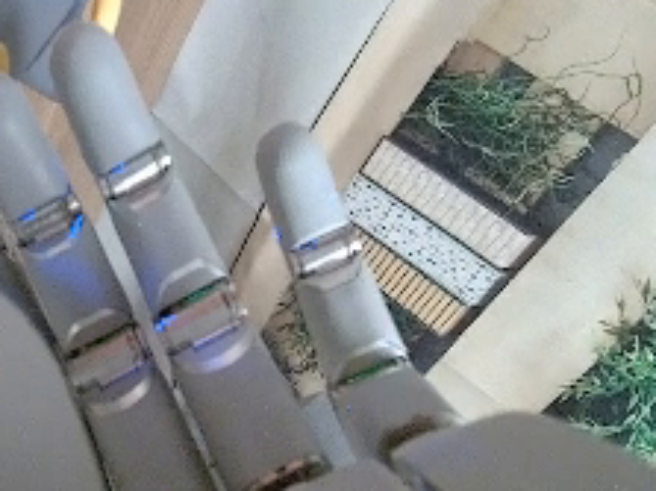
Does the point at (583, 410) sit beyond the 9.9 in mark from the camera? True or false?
true
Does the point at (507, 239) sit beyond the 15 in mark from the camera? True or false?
true
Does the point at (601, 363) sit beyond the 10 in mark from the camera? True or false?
true
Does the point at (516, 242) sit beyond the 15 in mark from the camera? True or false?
true
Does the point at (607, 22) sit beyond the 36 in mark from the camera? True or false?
false
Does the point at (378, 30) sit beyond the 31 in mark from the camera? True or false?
false
